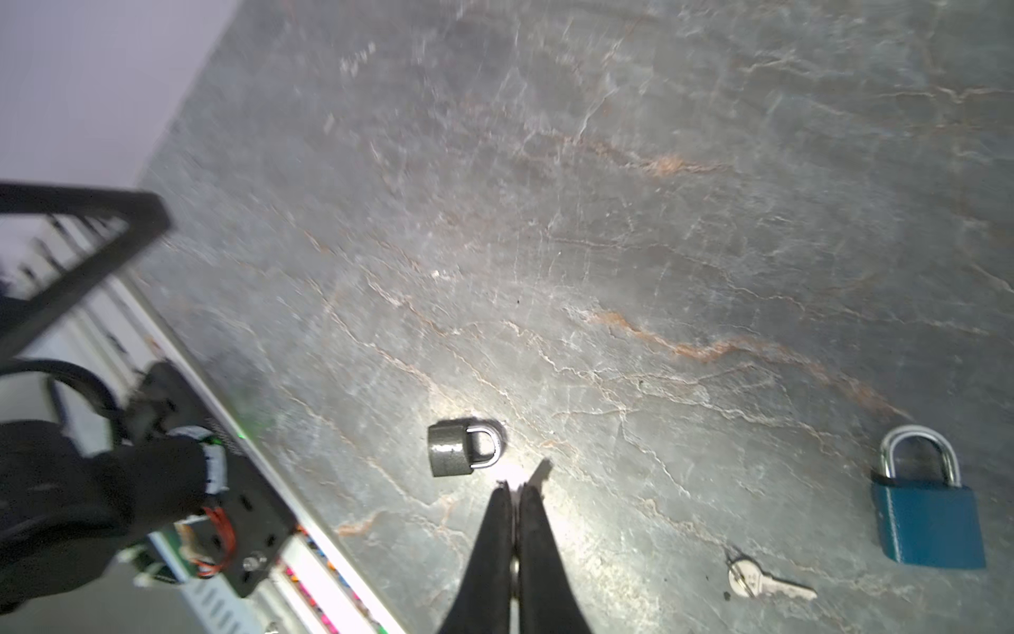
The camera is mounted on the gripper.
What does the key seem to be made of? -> Silvery metal.
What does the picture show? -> A gripper's dark fingers are above a grey, marble-look surface holding a small grey padlock, a blue padlock and a key, with blurry robot hardware and wires at the left.
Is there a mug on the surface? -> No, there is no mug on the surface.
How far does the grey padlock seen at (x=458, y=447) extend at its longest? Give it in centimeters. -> 5.3
